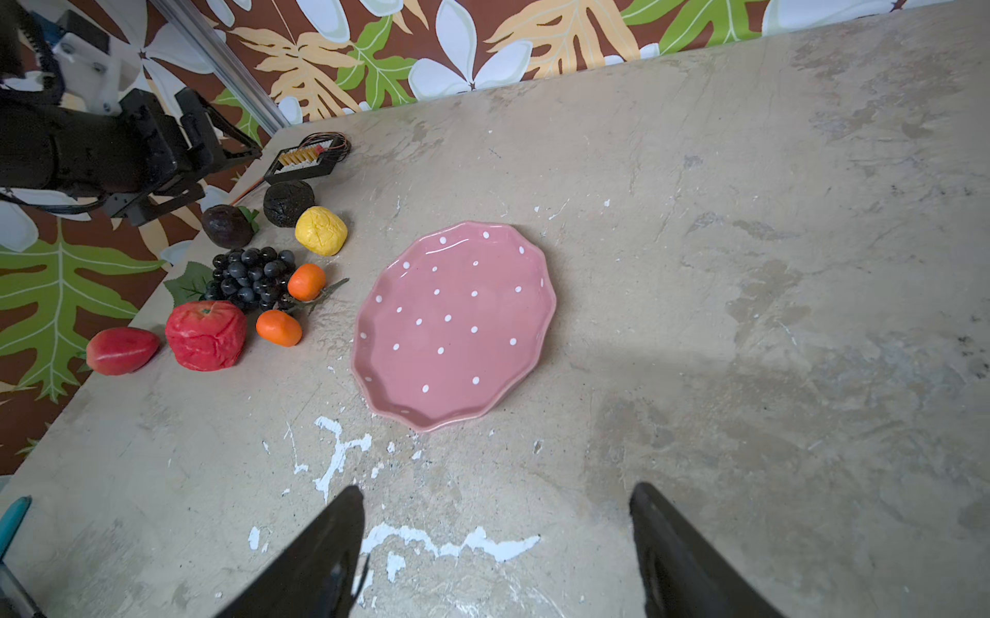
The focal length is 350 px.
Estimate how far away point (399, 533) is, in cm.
25.8
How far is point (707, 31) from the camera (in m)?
0.42
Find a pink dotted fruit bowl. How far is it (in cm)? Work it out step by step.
Position in the image: (455, 326)
Opposite edges: (368, 405), (536, 246)
Apparent size = sqrt((536 - 368)^2 + (405 - 246)^2) = 231 px
Physical size: about 19.4 cm
Distance from the camera = focal length * physical size / apparent size = 350 * 19.4 / 231 = 29.4 cm
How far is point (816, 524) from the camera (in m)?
0.19
